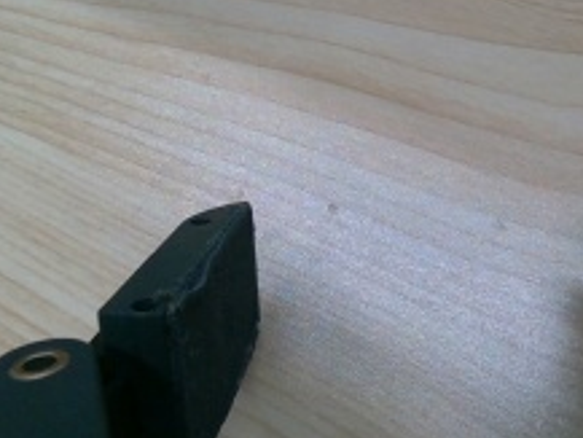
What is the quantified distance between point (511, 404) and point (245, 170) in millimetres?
69

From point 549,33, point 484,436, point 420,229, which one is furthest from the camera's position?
point 549,33

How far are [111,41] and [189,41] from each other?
0.061ft

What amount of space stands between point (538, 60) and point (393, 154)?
44mm

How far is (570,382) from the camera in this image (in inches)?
3.68

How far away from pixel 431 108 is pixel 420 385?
61 millimetres

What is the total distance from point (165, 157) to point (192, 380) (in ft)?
0.226

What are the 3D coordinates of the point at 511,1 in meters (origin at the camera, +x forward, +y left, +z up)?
(0.140, -0.055, 0.055)

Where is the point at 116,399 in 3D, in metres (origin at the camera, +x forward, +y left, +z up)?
(0.068, 0.019, -0.020)

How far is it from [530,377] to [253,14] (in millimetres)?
106

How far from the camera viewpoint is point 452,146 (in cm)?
12.1

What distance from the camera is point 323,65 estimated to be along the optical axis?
0.136 m

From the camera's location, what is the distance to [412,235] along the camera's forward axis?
0.112m

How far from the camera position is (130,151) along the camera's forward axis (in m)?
0.131

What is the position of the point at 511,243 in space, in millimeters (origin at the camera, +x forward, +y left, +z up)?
(108, -43, -5)

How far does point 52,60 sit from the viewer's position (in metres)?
0.147

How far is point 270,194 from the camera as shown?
0.121 m

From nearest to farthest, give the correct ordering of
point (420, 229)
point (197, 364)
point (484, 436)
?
point (197, 364), point (484, 436), point (420, 229)

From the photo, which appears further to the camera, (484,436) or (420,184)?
(420,184)

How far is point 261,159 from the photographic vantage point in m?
0.125

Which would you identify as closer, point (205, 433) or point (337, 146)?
point (205, 433)

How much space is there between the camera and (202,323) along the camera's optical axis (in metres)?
0.073

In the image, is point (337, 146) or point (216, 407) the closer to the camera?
point (216, 407)
